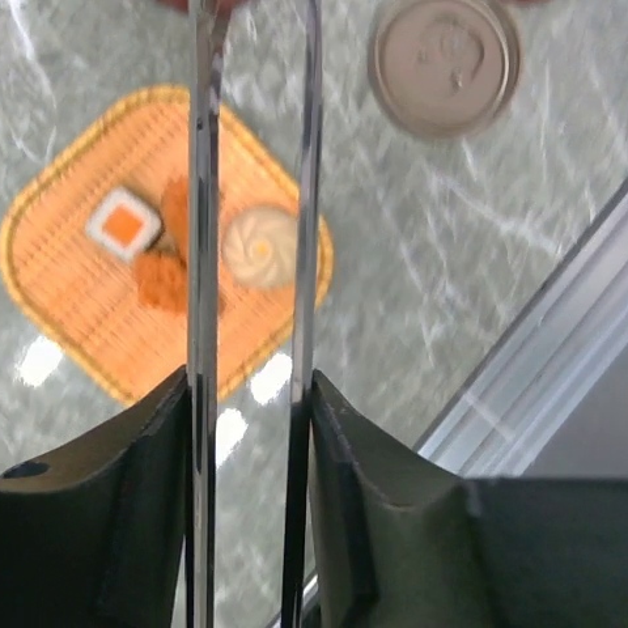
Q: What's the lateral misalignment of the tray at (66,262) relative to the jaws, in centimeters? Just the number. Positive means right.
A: -14
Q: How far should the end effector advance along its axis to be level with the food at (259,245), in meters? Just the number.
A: 0.17
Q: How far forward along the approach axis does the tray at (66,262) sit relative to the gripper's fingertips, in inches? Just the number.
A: 7
